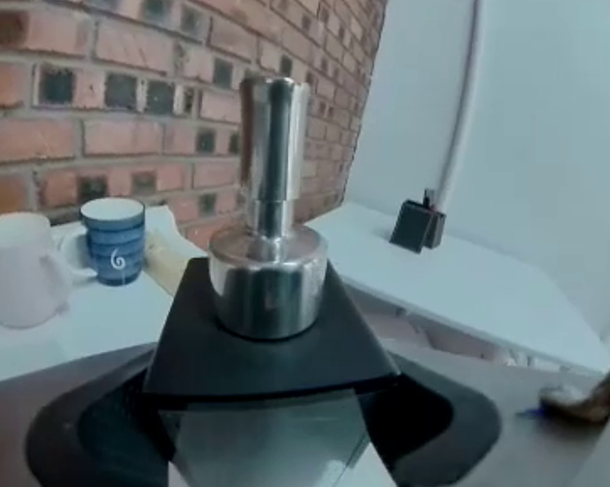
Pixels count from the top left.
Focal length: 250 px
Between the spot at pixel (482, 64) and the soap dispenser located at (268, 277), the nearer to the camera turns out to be the soap dispenser located at (268, 277).
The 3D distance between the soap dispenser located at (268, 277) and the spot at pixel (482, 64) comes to 1.140 m.
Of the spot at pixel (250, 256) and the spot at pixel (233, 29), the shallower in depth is the spot at pixel (250, 256).
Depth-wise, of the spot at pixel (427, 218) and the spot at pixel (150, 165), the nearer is the spot at pixel (150, 165).
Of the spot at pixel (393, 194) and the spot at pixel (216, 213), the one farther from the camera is the spot at pixel (393, 194).
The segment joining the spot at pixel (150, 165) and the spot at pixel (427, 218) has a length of 0.641 m.
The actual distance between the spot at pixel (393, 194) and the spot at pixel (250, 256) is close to 1.050 m.
